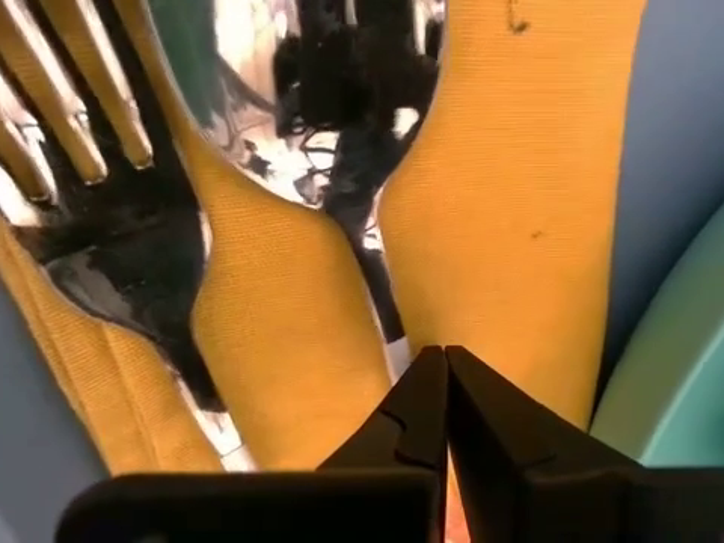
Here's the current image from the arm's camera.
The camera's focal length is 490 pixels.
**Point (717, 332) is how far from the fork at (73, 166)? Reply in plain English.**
distance from the fork at (73, 166) to point (717, 332) is roughly 5 inches

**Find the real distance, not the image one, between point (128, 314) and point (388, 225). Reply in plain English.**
The real-world distance between point (128, 314) and point (388, 225) is approximately 2 inches.

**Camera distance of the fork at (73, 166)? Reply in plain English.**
The distance from the camera to the fork at (73, 166) is 3 inches.

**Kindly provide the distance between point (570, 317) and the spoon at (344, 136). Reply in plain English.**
From point (570, 317) to the spoon at (344, 136) it is 3 inches.

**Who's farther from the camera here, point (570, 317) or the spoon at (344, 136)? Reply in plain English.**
Of point (570, 317) and the spoon at (344, 136), the one with the larger depth is point (570, 317).

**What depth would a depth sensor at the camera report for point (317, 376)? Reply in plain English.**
Point (317, 376) lies at roughly 4 inches from the camera.

